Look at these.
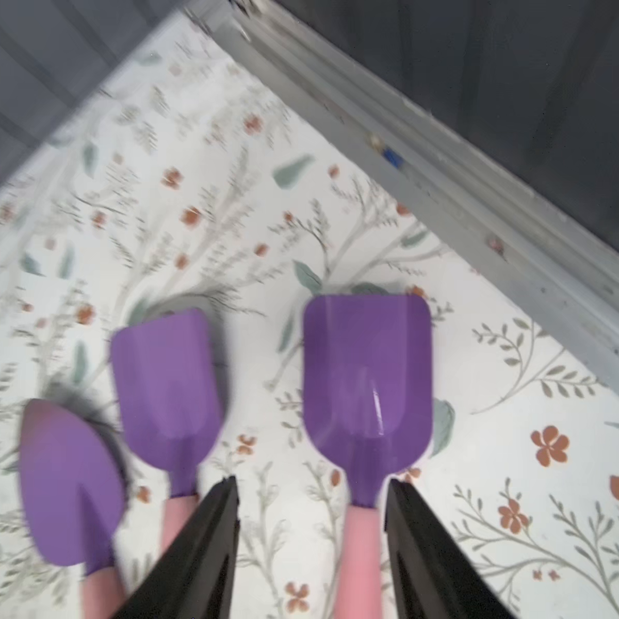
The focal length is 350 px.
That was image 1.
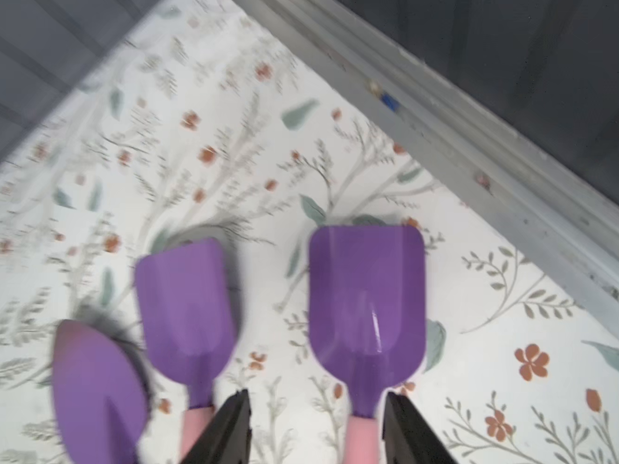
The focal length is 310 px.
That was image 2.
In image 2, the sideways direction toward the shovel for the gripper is left.
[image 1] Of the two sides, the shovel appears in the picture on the left.
